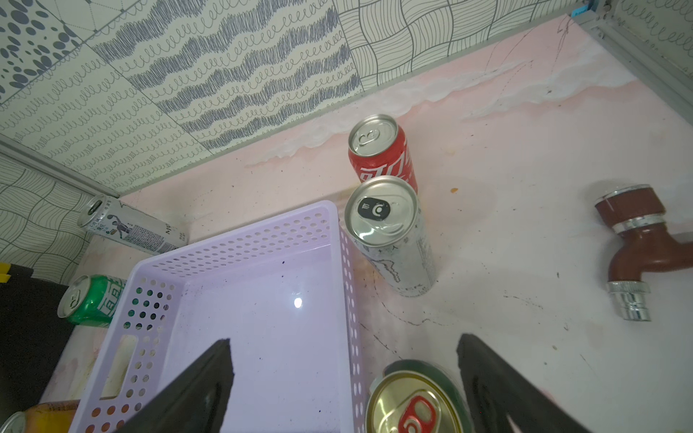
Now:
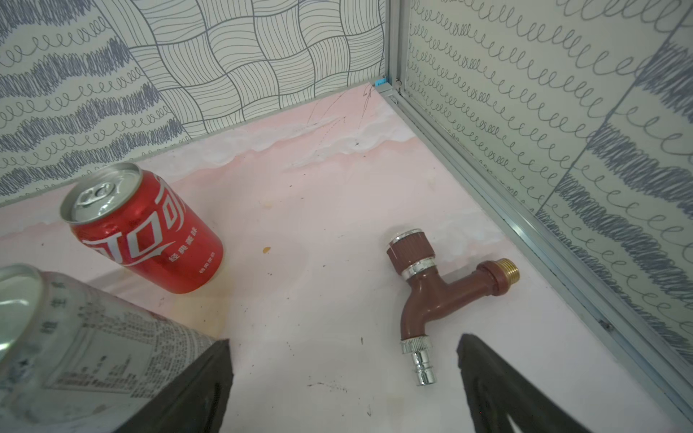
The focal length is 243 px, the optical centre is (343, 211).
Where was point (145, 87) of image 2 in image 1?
[342, 47]
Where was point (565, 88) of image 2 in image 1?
out of view
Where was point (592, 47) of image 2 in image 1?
out of view
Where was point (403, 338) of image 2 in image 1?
[611, 280]
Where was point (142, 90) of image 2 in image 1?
[339, 50]
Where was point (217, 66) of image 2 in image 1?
[401, 19]
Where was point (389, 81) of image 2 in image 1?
[592, 8]
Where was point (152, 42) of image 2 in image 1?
[356, 6]
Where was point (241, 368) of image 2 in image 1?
[443, 273]
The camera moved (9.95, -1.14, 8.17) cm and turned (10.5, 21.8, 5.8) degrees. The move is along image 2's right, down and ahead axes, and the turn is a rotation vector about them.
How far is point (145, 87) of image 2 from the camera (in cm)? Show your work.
In image 1: (342, 47)
Lens distortion: small, but non-square pixels can throw off triangulation
Depth by eye ≈ 36.2 cm
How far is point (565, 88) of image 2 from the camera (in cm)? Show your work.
In image 1: out of view, so can't triangulate
Depth by eye ≈ 22.1 cm
